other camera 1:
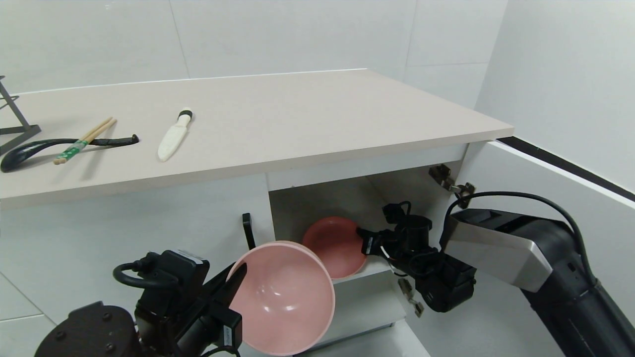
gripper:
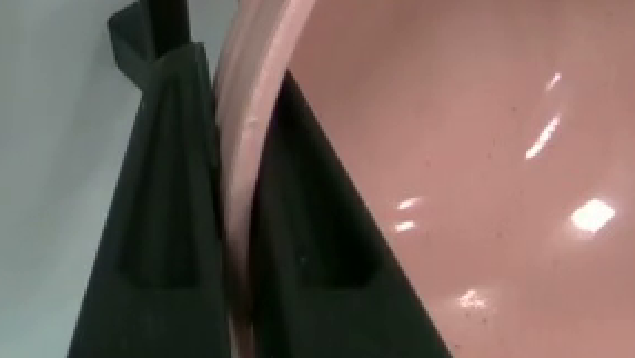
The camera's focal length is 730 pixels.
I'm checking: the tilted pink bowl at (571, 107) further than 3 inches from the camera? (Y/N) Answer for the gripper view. Y.
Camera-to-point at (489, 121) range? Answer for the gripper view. About 7.2 inches.
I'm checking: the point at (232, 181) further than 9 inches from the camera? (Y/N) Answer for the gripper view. N.
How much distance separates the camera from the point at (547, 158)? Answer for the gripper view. About 7.4 inches.
